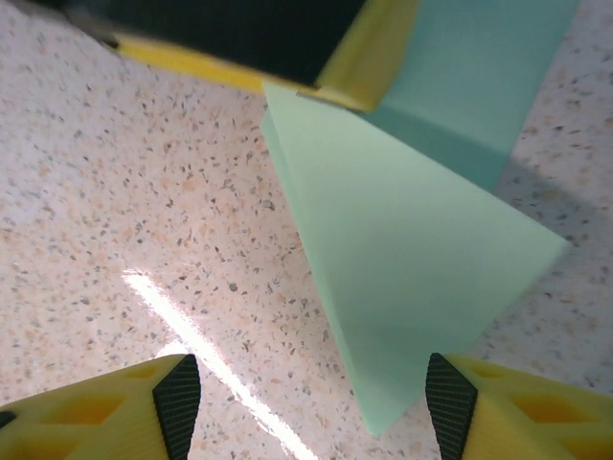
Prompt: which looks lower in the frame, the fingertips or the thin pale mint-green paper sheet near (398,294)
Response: the fingertips

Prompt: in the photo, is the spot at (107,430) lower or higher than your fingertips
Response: lower

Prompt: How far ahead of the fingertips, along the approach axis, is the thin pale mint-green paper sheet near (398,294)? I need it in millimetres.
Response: 46

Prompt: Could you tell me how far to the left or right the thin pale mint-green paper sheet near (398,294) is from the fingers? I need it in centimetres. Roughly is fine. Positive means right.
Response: 3

